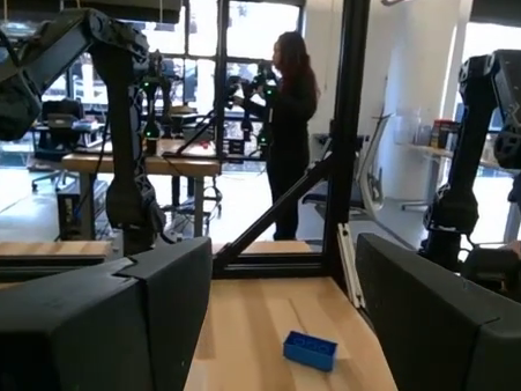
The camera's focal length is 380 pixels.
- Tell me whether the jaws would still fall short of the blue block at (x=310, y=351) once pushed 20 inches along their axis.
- no
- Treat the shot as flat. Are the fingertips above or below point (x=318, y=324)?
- In the shot, the fingertips are above point (x=318, y=324).
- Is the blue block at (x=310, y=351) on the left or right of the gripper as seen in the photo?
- It's right for the blue block at (x=310, y=351).
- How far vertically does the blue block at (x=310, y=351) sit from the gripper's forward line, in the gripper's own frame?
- Jog 12.0 inches down.
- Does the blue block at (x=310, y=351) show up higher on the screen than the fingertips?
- No.
